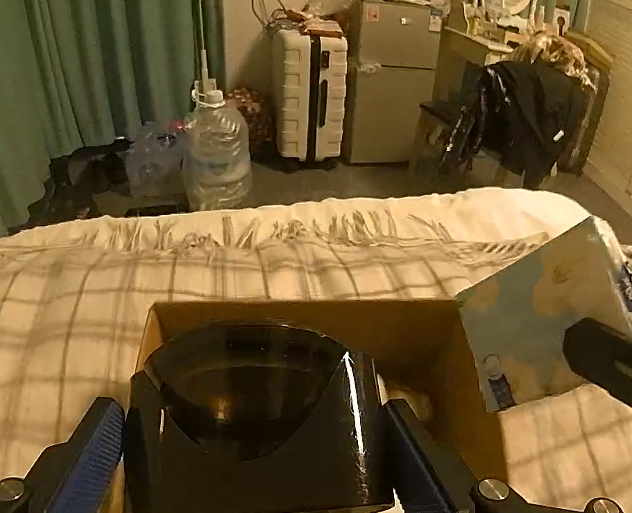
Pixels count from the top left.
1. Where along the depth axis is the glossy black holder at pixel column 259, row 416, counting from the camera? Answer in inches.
3.8in or so.
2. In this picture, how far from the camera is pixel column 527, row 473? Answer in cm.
I'd estimate 28.4cm.
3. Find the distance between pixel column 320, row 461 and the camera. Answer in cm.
9.5cm from the camera.
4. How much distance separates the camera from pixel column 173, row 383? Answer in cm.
About 9.8cm.
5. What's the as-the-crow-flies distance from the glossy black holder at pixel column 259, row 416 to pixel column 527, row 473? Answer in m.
Close to 0.299m.
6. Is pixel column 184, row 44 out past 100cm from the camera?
Yes
